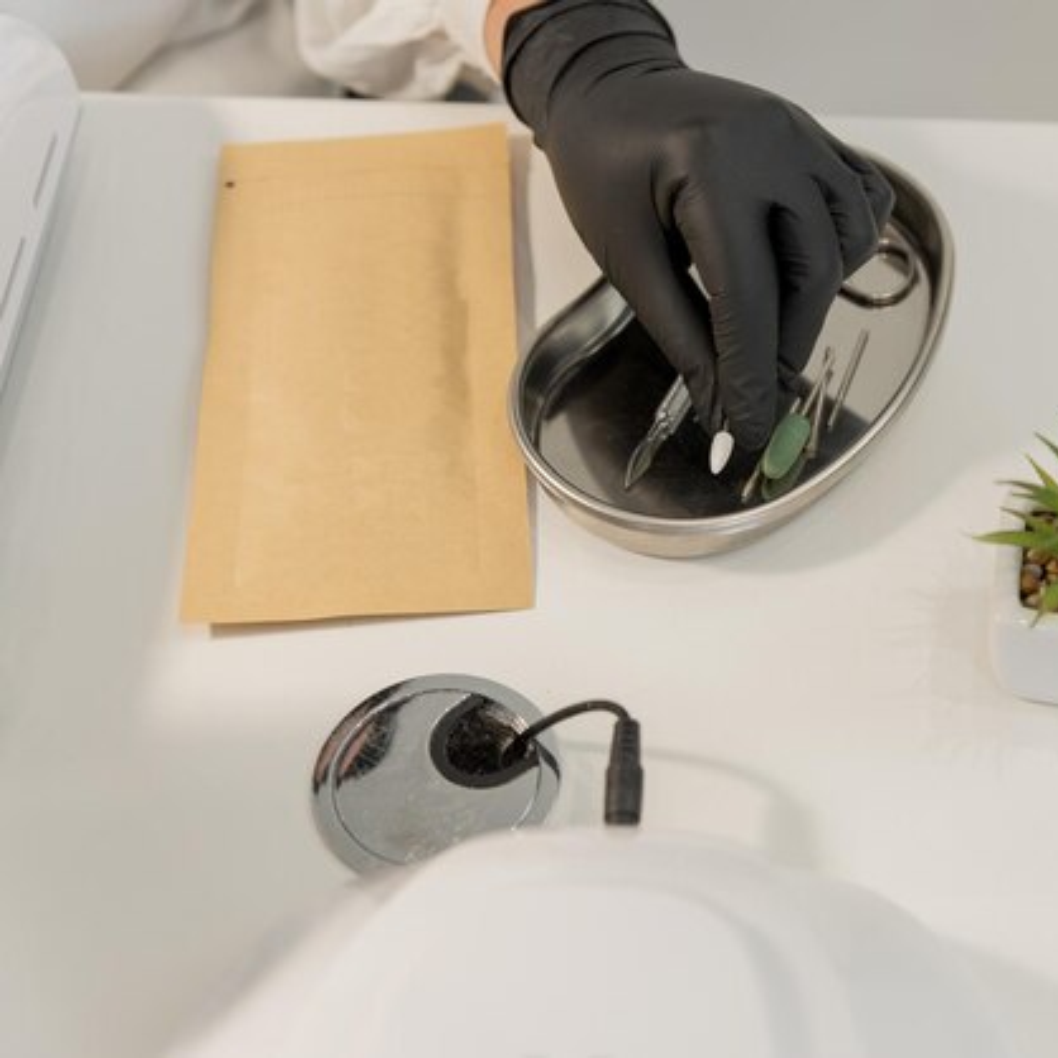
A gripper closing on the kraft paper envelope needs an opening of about 0.109m.
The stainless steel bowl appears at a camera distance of 0.755m.
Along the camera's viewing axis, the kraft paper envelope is 0.750m out.
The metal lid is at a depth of 0.667m.
